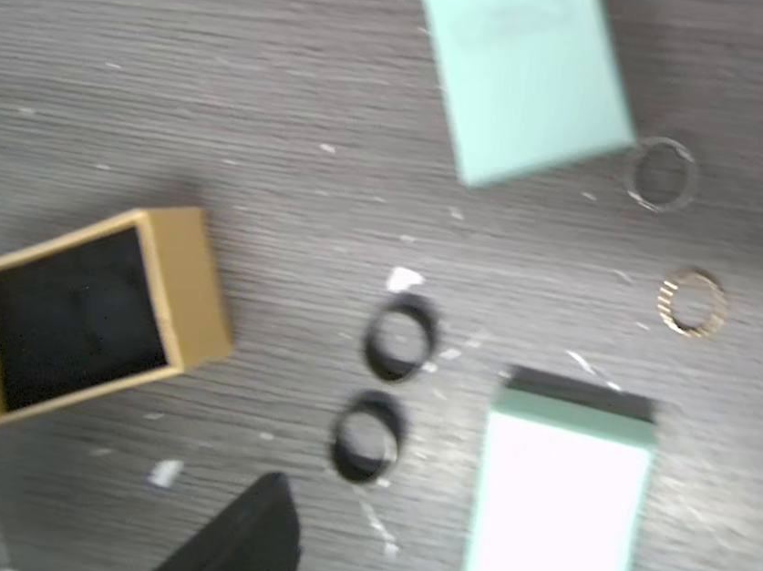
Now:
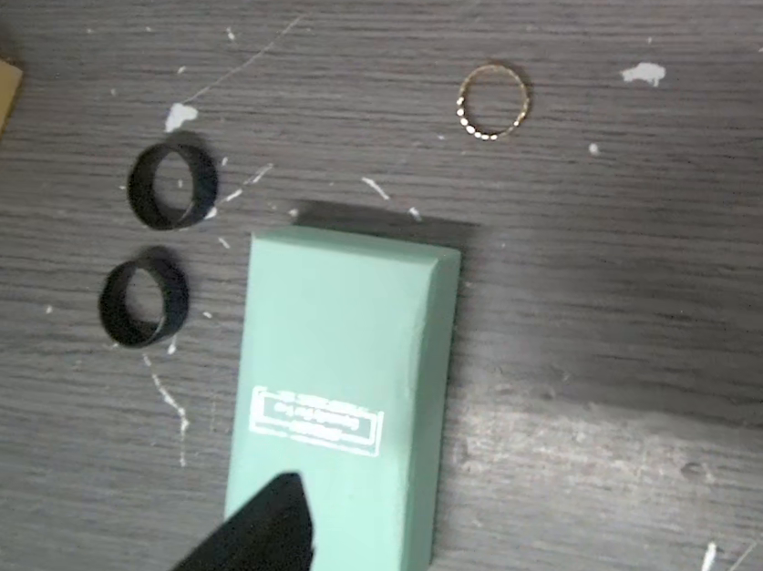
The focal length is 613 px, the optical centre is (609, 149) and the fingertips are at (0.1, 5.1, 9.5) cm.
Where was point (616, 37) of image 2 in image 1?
out of view
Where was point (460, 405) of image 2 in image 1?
[644, 552]
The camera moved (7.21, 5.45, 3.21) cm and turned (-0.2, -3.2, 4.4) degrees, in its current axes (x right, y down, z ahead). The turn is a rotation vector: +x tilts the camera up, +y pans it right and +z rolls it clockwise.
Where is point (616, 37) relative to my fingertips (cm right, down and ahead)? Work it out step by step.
In image 1: out of view, so can't triangulate
Depth by eye ≈ 15.9 cm
Right of the camera ≈ 0.2 cm
Down from the camera ≈ -2.7 cm
From the fingertips = (right, down, depth) − fingertips = (0.2, -2.7, 15.9) − (0.1, 5.1, 9.5) = (0.1, -7.8, 6.4) cm
Is that point where the fingertips would close? no
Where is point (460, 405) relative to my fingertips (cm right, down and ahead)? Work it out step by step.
In image 1: (644, 552)
Lens distortion: small
Corrected for the turn = (644, 552) rotated by (0.2, 3.2, -4.4) degrees = (709, 546)
Disparity in x = 709 − 460 = 249 px
Pixels from centre = 709 − 609 = 100 px
Depth = (focal length × move right − pixels from centre × move ahead) ÷ disparity = (613 × 7.21 − 100 × 3.21) ÷ 249 = (4419.73 − 321) ÷ 249 = 4098.73 ÷ 249 = 16.5 cm
Right of the camera ≈ -4.0 cm
Down from the camera ≈ 6.4 cm
From the fingertips = (right, down, depth) − fingertips = (-4.0, 6.4, 16.5) − (0.1, 5.1, 9.5) = (-4.1, 1.3, 7.0) cm
Is that point where the fingertips would close? no
